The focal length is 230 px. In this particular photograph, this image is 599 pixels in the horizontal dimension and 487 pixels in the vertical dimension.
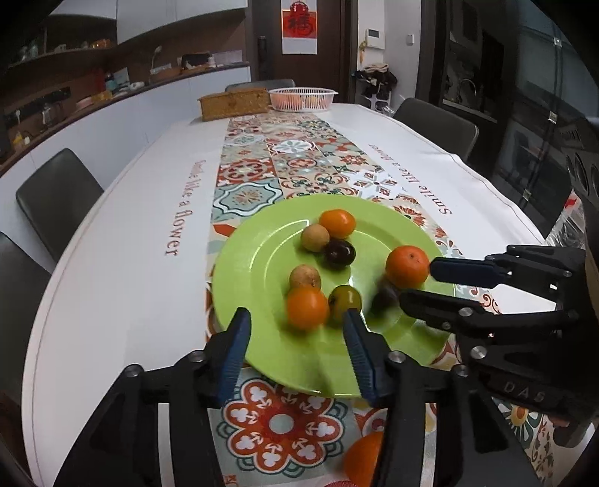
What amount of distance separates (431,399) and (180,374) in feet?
0.300

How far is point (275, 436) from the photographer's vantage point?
11.9cm

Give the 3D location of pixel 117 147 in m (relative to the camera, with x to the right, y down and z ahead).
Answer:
(-1.074, -0.642, 0.955)

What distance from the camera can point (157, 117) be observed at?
4.266ft

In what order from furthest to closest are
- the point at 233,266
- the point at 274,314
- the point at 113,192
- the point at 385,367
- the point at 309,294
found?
the point at 113,192 > the point at 233,266 > the point at 274,314 > the point at 309,294 > the point at 385,367

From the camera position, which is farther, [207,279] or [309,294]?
[207,279]

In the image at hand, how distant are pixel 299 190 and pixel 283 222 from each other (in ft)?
0.324

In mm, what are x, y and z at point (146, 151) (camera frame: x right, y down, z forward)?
(-459, -314, 541)

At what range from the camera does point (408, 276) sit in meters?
0.175

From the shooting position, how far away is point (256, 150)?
0.441 metres

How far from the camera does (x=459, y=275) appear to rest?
12.6cm

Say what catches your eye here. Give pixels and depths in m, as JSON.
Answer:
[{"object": "wicker box", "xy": [234, 105], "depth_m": 0.688}, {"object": "green plate", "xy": [262, 262], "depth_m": 0.212}, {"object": "white basket", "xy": [303, 99], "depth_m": 0.674}, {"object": "blurred orange", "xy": [307, 307], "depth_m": 0.150}, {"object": "dark plum", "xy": [386, 298], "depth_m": 0.188}]

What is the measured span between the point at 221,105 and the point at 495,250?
889 mm

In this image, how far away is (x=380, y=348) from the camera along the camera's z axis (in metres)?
0.085

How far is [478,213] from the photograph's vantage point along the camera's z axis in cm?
29.4

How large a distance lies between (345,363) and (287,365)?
0.131 feet

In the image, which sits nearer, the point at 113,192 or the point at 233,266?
the point at 233,266

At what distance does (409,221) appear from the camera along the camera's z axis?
23.7 centimetres
